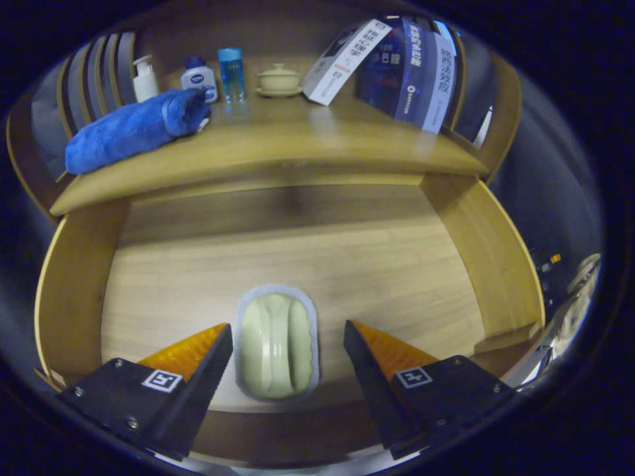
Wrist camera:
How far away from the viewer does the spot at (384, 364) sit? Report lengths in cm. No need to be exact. 9 centimetres or so.
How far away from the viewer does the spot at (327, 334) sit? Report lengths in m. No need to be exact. Estimated at 0.18 metres.
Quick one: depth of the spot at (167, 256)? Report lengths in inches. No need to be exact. It's about 8 inches away.
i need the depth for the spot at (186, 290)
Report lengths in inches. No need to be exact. I'd say 8 inches.
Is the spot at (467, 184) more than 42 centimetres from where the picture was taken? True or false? false
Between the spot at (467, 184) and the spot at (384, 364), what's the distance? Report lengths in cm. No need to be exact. About 27 centimetres apart.
